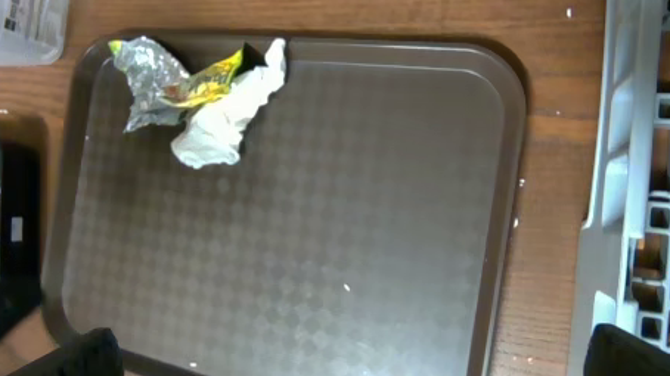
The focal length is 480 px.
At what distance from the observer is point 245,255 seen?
0.40 meters

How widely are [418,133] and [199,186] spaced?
195 millimetres

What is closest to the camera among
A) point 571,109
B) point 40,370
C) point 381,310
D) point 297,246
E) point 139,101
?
point 40,370

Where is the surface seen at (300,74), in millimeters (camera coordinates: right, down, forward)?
(-28, -93, 392)

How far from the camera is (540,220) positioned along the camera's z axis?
0.32 meters

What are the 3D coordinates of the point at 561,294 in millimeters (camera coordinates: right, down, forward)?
(151, 71, 315)

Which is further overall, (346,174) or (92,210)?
(92,210)

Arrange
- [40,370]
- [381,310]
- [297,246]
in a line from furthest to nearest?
1. [297,246]
2. [381,310]
3. [40,370]

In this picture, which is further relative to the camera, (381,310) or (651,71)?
(381,310)

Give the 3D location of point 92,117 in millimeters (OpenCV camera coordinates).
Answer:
(-236, -69, 467)

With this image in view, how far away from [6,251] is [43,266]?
0.03 meters

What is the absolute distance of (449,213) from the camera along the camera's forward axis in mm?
344

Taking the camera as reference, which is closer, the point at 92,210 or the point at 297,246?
the point at 297,246

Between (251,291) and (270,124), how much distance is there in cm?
13.9

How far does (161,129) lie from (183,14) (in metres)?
0.11

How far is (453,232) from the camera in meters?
0.34

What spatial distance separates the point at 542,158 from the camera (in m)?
0.33

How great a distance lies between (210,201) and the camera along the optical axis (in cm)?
41.5

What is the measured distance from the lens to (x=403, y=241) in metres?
0.35

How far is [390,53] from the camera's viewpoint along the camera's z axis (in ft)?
1.19

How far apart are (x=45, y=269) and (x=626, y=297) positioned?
0.49 m

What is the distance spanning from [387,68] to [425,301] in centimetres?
17.7

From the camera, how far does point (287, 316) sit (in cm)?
38.3
